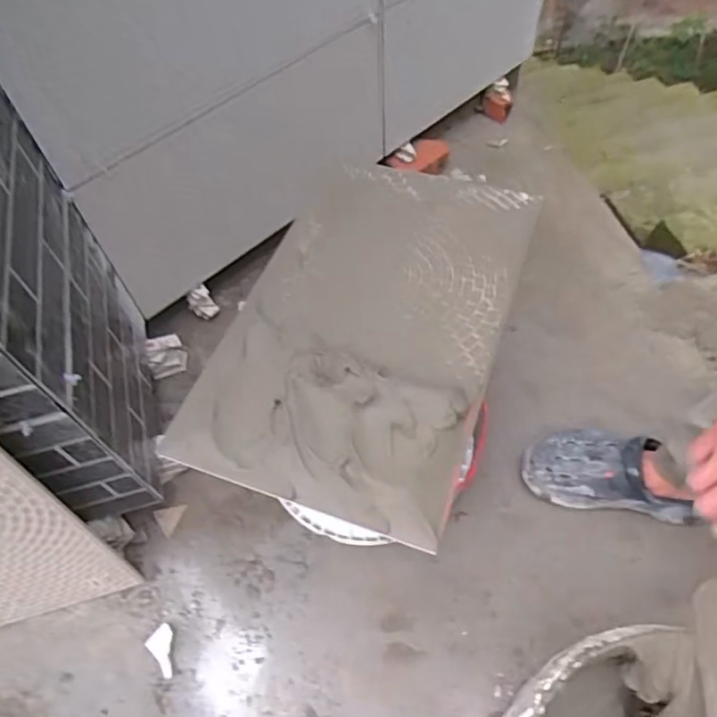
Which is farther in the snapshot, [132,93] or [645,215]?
[645,215]

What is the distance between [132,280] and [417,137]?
2.219 ft

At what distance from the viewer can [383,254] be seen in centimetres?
72.2

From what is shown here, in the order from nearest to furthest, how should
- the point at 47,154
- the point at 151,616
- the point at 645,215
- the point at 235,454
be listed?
the point at 235,454 < the point at 47,154 < the point at 151,616 < the point at 645,215

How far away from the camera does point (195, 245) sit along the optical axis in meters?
1.01

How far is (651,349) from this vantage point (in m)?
1.03

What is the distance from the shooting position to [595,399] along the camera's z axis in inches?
38.46

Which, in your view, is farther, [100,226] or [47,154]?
[100,226]

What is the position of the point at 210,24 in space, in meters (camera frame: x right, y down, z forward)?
(-0.204, -0.461, 0.803)

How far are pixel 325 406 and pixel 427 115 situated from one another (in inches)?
34.70

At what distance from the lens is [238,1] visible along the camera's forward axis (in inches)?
31.89

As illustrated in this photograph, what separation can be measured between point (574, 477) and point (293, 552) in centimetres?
43.3

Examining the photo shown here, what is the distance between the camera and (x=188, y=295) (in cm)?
108.1

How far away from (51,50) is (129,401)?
0.45m

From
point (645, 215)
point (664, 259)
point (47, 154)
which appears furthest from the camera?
point (645, 215)

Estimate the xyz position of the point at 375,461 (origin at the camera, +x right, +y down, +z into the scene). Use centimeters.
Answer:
(1.7, 9.9, 55.9)

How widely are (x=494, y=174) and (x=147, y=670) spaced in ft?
3.71

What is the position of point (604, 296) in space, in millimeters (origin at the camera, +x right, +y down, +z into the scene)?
(456, -115, 1082)

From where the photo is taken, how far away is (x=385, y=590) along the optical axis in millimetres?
841

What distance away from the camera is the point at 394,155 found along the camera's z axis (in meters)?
1.24

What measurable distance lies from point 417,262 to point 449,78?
705mm

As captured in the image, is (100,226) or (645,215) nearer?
(100,226)

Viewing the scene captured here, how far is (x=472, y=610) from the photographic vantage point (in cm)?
81.6
